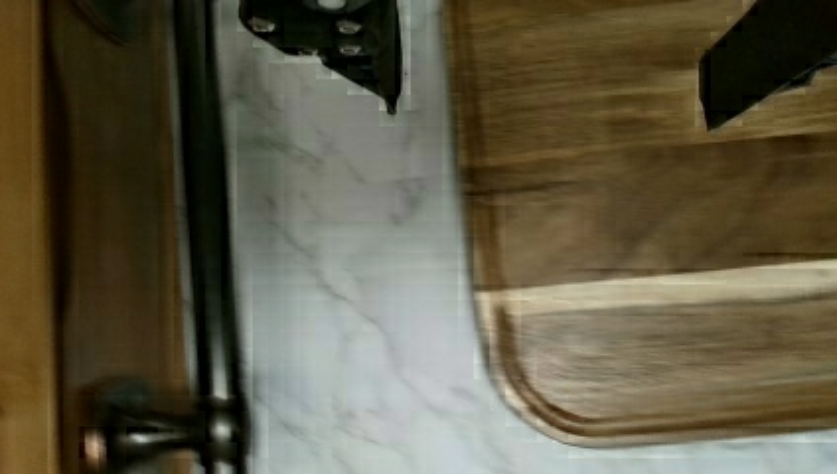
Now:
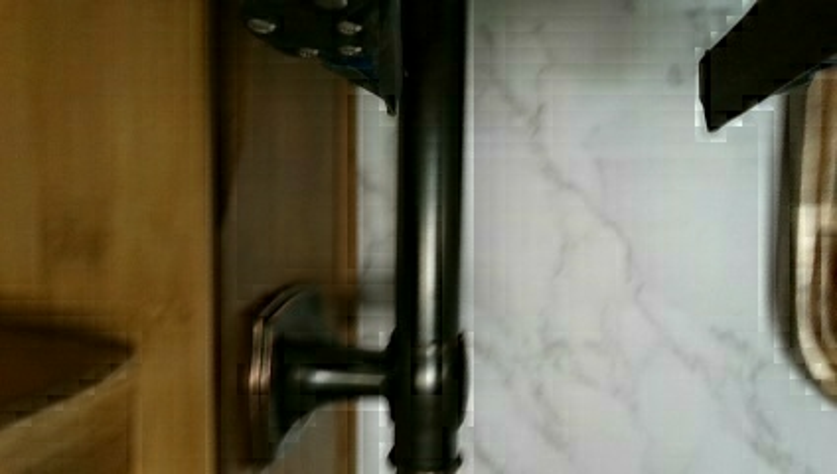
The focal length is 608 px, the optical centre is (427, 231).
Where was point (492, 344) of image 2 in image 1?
[300, 422]
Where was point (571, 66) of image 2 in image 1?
[332, 217]
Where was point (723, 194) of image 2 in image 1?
[440, 290]
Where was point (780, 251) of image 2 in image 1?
[481, 323]
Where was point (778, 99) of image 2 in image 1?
[463, 225]
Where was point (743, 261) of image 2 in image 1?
[461, 334]
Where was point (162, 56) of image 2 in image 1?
[26, 225]
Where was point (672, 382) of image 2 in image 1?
[429, 431]
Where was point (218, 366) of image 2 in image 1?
[59, 421]
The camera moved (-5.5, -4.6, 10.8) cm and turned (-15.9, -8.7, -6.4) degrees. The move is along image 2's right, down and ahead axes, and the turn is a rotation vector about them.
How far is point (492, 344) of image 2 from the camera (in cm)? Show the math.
In image 1: (300, 422)
Lens distortion: small
With the camera's turn undone = (300, 422) rotated by (15.9, 8.7, 6.4) degrees = (388, 236)
Shift in y = 236 − 344 = -108 px
Pixels from centre = 236 − 231 = 5 px
Depth = (focal length × move down − pixels from centre × move ahead) ÷ shift = (608 × (-4.6) − 5 × 10.8) ÷ (-108) = (-2796.8 − 54) ÷ (-108) = -2850.8 ÷ (-108) = 26.4 cm
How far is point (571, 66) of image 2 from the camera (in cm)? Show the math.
In image 1: (332, 217)
Lens distortion: small
With the camera's turn undone = (332, 217) rotated by (15.9, 8.7, 6.4) degrees = (435, 38)
Shift in x = 435 − 571 = -136 px
Pixels from centre = 435 − 427 = 8 px
Depth = (focal length × move right − pixels from centre × move ahead) ÷ shift = (608 × (-5.5) − 8 × 10.8) ÷ (-136) = (-3344 − 86.4) ÷ (-136) = -3430.4 ÷ (-136) = 25.2 cm
